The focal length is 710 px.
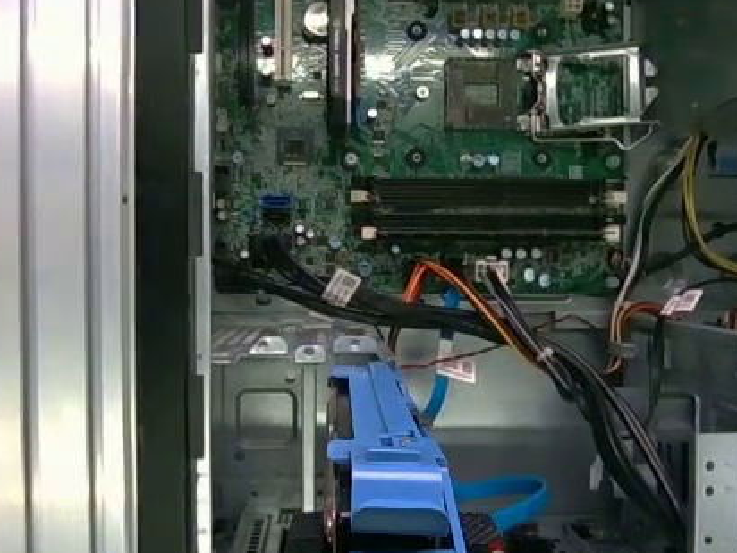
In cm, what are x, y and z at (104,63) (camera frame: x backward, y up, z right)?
(-42.7, 13.1, -16.2)

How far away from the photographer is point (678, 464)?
392 mm

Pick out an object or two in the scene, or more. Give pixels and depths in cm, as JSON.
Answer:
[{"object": "motherboard", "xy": [453, 68], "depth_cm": 42.0}, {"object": "disk", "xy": [394, 480], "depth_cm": 13.5}]

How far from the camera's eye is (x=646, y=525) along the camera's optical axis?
41.2 centimetres

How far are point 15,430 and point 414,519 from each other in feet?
1.233

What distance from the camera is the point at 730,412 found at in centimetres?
32.0

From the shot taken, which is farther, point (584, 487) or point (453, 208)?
point (584, 487)

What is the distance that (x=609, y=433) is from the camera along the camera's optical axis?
0.336 metres

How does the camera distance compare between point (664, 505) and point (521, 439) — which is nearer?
point (664, 505)

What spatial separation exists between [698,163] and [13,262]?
42.5cm

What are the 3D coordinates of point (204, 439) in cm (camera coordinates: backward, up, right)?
(-26.7, -6.2, -6.2)

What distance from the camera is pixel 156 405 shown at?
0.258 m

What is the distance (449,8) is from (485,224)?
0.427 feet

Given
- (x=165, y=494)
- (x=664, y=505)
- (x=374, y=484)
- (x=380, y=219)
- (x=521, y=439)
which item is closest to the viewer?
(x=374, y=484)

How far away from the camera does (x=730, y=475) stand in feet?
0.939

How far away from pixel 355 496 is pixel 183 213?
0.155 meters

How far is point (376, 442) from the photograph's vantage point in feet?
0.542

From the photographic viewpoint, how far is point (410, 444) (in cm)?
16.0
